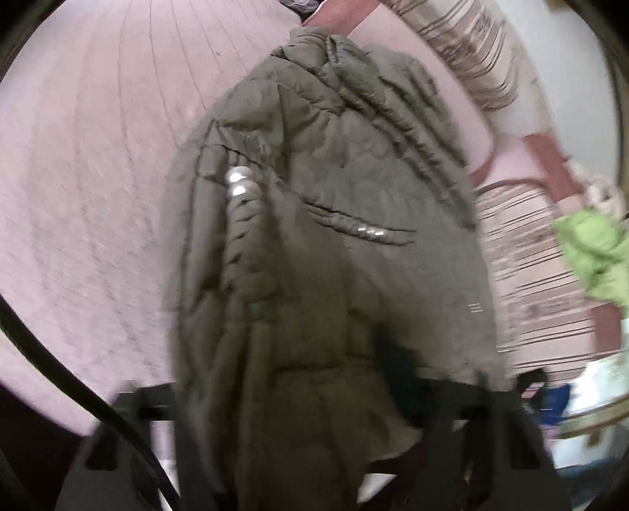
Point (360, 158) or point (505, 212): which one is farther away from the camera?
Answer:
Point (505, 212).
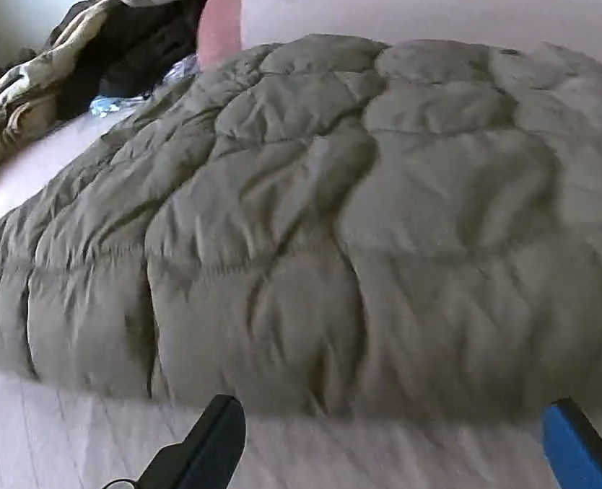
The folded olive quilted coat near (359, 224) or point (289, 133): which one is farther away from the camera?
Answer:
Point (289, 133).
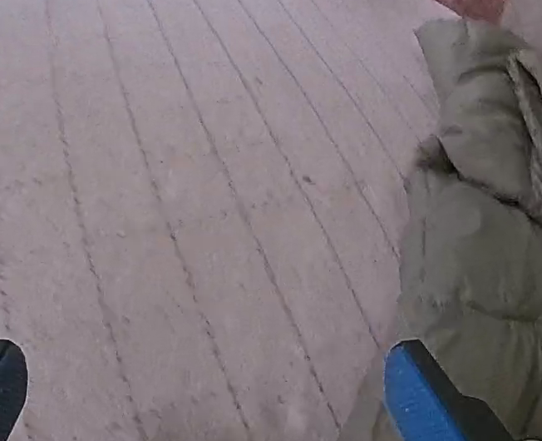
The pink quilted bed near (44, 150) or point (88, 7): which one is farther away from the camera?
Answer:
Point (88, 7).
